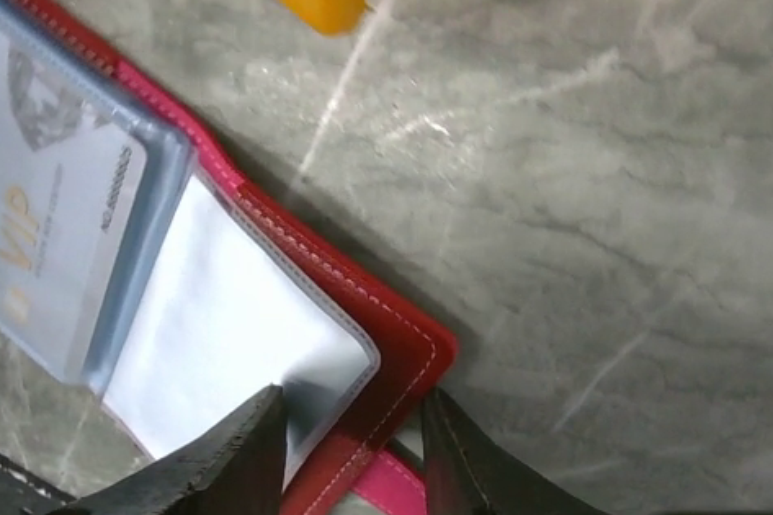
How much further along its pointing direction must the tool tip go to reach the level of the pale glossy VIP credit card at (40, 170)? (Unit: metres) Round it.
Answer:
0.05 m
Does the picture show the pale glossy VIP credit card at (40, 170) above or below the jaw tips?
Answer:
above
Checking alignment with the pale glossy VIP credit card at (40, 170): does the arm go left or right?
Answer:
left
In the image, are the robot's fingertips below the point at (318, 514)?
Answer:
no
